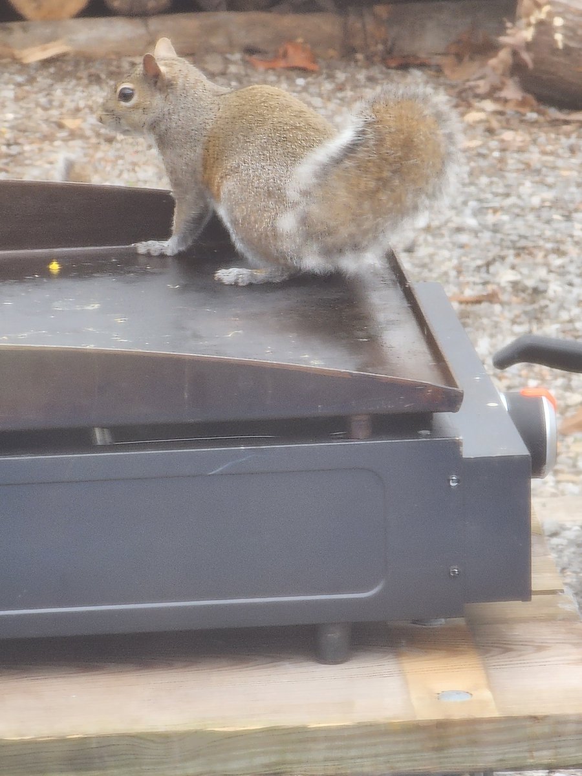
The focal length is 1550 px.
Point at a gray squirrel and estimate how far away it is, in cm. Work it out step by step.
Location: (288, 168)
Edges: (102, 121), (443, 196)
Apparent span = √((443 - 102)² + (196 - 121)²) = 349 px
Actual span ≈ 27.0 cm
Depth = focal length × actual span / apparent span = 1550 × 27.0 / 349 = 119.9 cm
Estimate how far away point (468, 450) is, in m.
0.964
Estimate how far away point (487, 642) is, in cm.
103.2
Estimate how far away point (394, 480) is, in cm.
95.7
